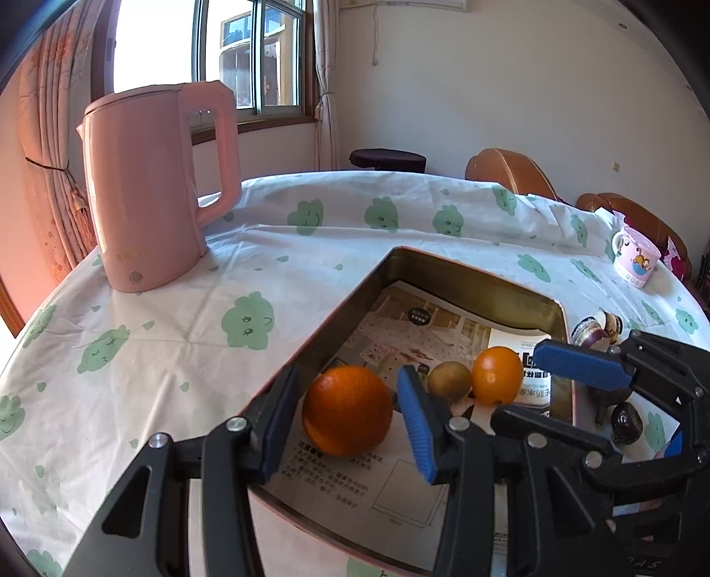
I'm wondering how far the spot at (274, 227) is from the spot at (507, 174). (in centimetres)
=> 133 centimetres
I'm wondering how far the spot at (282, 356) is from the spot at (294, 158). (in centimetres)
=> 199 centimetres
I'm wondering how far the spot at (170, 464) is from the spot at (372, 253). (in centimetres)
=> 26 centimetres
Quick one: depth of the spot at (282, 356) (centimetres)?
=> 18 centimetres
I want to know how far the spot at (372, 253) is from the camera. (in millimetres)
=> 287 millimetres
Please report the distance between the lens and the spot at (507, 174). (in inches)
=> 43 inches
